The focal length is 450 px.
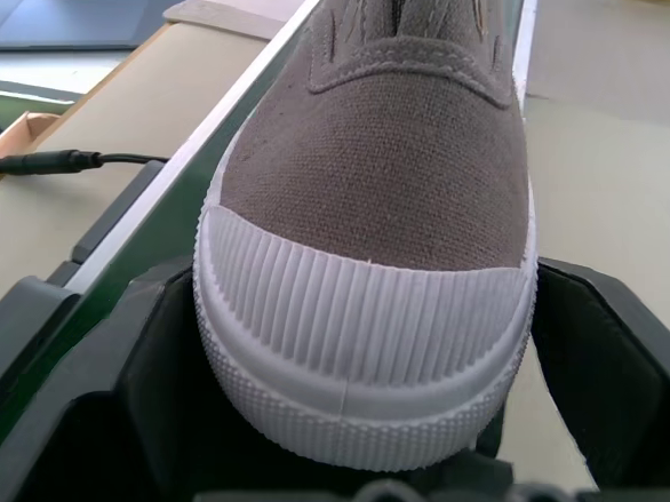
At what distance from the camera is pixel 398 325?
60mm

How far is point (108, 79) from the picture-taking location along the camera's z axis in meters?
0.26

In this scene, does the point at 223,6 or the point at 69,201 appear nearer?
the point at 69,201

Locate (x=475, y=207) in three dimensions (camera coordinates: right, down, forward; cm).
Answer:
(2.1, -0.6, 6.7)

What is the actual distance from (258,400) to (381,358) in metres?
0.02

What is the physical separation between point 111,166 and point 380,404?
200 millimetres

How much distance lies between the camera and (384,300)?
0.06 metres

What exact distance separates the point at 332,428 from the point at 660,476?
47 mm

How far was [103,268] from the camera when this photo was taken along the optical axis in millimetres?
103

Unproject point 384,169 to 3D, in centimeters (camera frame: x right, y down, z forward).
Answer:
(0.7, -1.2, 6.6)

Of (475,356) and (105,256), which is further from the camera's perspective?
(105,256)

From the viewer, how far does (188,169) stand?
12.5 cm

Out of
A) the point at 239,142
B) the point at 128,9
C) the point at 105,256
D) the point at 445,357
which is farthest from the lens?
the point at 128,9

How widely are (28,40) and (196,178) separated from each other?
41.7 centimetres

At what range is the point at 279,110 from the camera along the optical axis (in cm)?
7.8

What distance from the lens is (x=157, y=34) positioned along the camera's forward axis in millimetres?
294

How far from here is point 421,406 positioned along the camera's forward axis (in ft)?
0.21

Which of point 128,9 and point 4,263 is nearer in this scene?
point 4,263

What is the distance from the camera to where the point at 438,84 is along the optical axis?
2.68 inches

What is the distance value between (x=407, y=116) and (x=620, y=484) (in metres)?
0.06

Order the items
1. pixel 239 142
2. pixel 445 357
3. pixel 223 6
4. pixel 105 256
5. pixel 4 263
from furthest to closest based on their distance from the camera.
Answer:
1. pixel 223 6
2. pixel 4 263
3. pixel 105 256
4. pixel 239 142
5. pixel 445 357

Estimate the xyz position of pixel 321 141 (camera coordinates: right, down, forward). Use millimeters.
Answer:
(-2, -17, 68)
